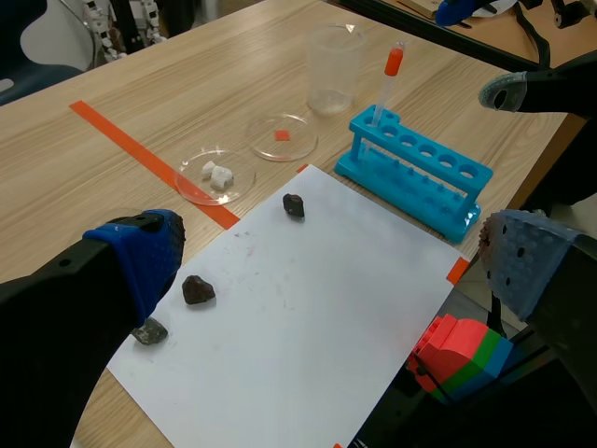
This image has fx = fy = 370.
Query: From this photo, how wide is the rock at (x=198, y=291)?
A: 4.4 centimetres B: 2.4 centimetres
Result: B: 2.4 centimetres
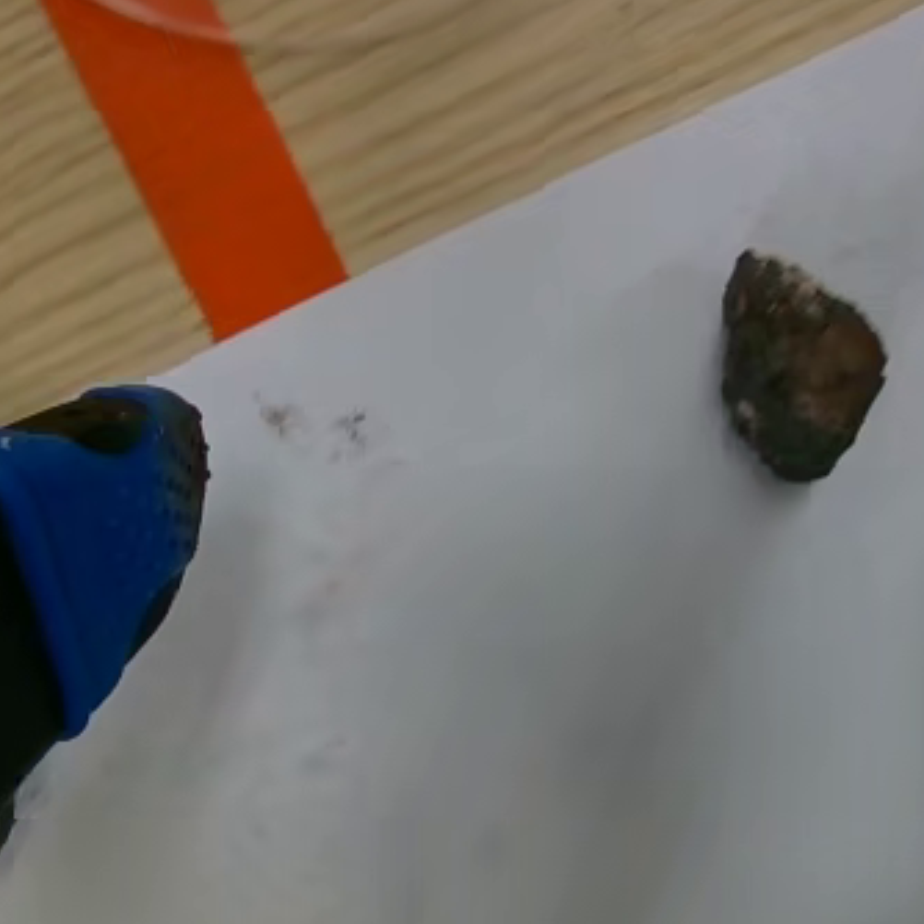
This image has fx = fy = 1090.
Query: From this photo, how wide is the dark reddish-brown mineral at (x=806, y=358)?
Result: 1.9 centimetres.
